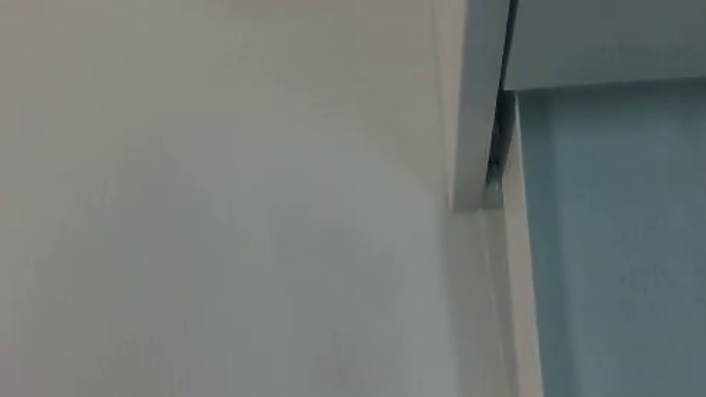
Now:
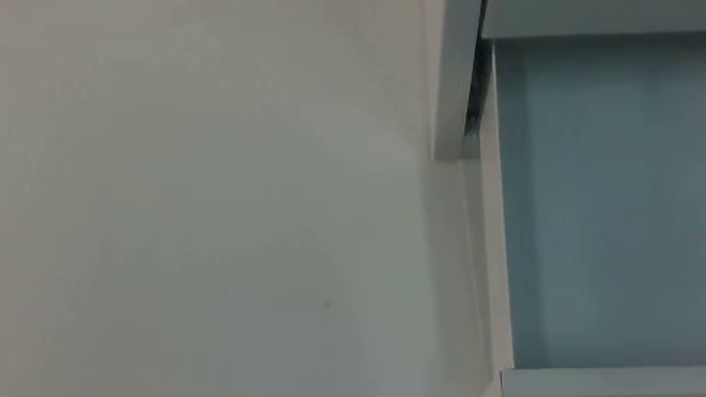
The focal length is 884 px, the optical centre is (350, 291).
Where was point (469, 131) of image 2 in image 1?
[491, 180]
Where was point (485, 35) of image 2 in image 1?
[507, 87]
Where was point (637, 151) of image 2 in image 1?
[673, 198]
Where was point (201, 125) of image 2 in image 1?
[204, 176]
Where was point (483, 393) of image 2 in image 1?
out of view
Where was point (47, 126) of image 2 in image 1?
[40, 181]
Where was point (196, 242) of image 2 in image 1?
[199, 305]
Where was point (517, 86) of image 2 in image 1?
[541, 130]
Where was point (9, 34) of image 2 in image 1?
[0, 82]
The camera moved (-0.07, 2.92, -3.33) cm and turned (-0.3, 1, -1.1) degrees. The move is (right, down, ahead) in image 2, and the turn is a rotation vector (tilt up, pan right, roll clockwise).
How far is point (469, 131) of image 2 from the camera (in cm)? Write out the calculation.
Match in image 1: (491, 180)
Lens distortion: small
With the camera's turn undone = (491, 180) rotated by (0.3, -1, 1.1) degrees = (477, 178)
Disparity in y = 178 - 131 = 47 px
Pixels from centre = 178 - 291 = -113 px
Depth = (focal length * move down - pixels from centre * move ahead) / disparity = (884 * 2.92 - (-113) * (-3.33)) / 47 = (2581.28 - 376.29) / 47 = 2204.99 / 47 = 46.9 cm
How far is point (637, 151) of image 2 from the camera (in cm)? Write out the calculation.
Match in image 1: (673, 198)
Lens distortion: small
With the camera's turn undone = (673, 198) rotated by (0.3, -1, 1.1) degrees = (658, 200)
Disparity in y = 200 - 151 = 49 px
Pixels from centre = 200 - 291 = -91 px
Depth = (focal length * move down - pixels from centre * move ahead) / disparity = (884 * 2.92 - (-91) * (-3.33)) / 49 = (2581.28 - 303.03) / 49 = 2278.25 / 49 = 46.5 cm
